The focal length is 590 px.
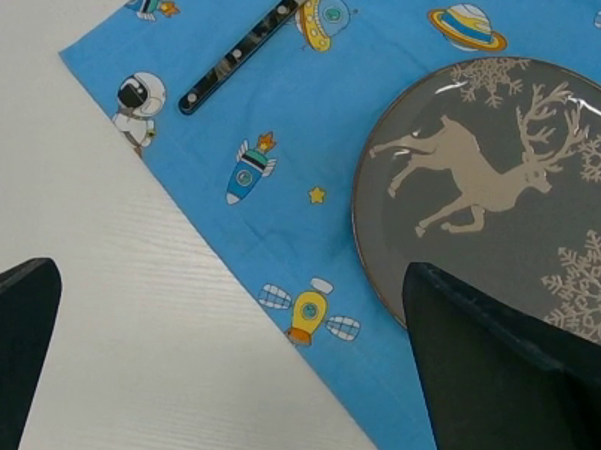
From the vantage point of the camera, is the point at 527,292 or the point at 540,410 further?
the point at 527,292

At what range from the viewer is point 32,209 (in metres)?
0.403

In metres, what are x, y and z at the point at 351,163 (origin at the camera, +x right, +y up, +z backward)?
(0.035, 0.043, -0.411)

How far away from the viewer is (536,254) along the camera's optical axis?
1.316 ft

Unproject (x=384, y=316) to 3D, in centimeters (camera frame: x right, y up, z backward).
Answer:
(5.5, -6.1, -39.8)

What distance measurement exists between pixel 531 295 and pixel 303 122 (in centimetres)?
19.1

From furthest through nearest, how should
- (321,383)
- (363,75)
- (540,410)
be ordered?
(363,75) → (321,383) → (540,410)

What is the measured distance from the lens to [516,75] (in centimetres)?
40.9

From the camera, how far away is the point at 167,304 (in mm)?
396

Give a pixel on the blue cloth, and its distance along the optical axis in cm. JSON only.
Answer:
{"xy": [230, 108], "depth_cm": 41.5}

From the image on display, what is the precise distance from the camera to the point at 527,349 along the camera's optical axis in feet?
0.298

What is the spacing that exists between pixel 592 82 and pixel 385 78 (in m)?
0.138

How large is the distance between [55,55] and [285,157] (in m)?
0.190

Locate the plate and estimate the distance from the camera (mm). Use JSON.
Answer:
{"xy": [510, 188], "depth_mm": 407}

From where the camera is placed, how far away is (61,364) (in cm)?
38.9

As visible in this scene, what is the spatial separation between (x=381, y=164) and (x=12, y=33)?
0.294m

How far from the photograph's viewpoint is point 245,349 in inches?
15.48

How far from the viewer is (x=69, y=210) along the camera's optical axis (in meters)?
0.403

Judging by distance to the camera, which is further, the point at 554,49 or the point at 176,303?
the point at 554,49
